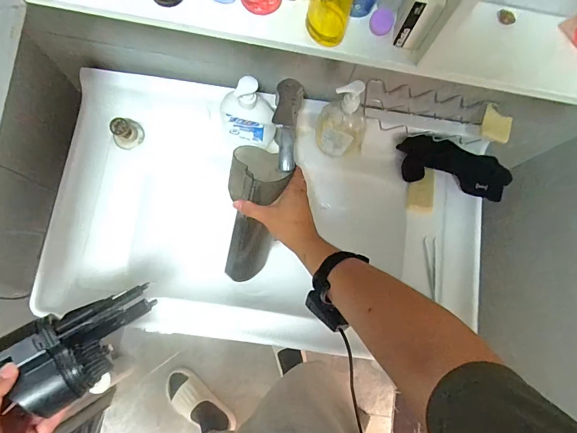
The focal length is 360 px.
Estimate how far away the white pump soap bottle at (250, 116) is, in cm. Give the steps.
Edges: (247, 75), (247, 145)
Real size ≈ 13.1 cm
Size in the image = 145 − 75 = 70 px
Depth = focal length × real size ÷ size in the image = 360 × 13.1 ÷ 70 = 67.4 cm
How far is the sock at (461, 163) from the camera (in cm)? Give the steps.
Edges: (396, 147), (511, 174)
Real size ≈ 23.7 cm
Size in the image = √((511 − 396)² + (174 − 147)²) = 118 px
Depth = focal length × real size ÷ size in the image = 360 × 23.7 ÷ 118 = 72.3 cm
